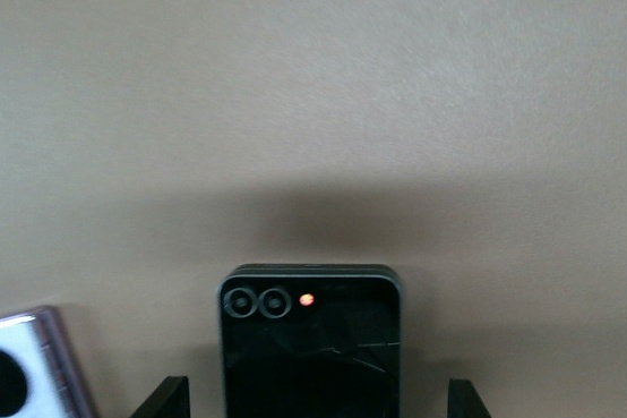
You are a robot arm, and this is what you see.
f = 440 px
sensor-to-black phone at x=312, y=331 distance:
7 inches.
